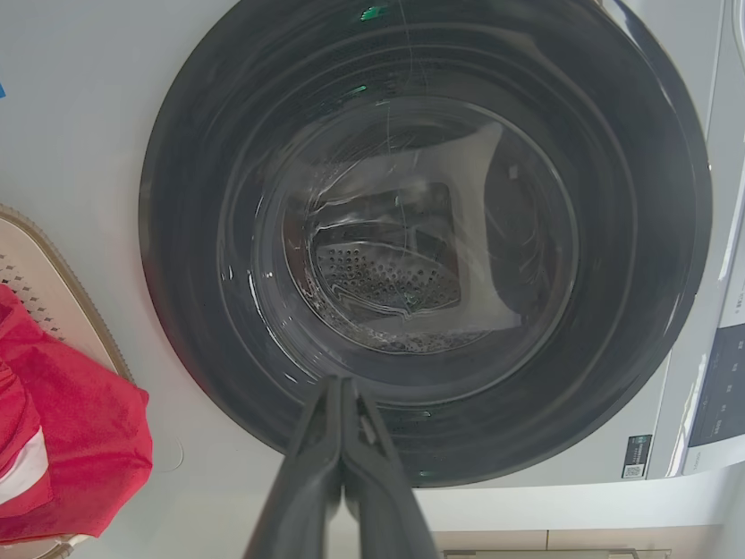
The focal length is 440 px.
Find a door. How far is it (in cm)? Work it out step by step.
Position in the image: (190, 268)
Endpoints: (140, 243), (707, 243)
Apparent size = 707 - 140 = 567 px
Actual size ≈ 40.9 cm
Distance from the camera = focal length × actual size / apparent size = 440 × 40.9 / 567 = 31.7 cm
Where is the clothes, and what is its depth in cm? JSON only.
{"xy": [29, 429], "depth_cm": 37.6}
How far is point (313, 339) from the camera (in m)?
0.45
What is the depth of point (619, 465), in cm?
44.0
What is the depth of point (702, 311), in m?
0.34
